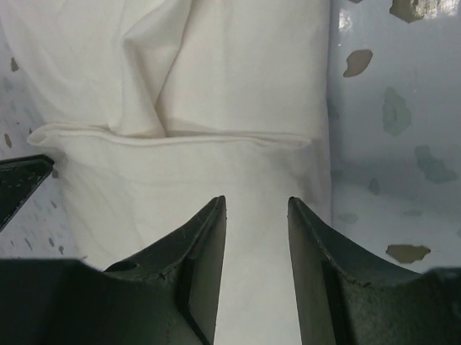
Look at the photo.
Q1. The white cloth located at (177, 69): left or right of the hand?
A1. left

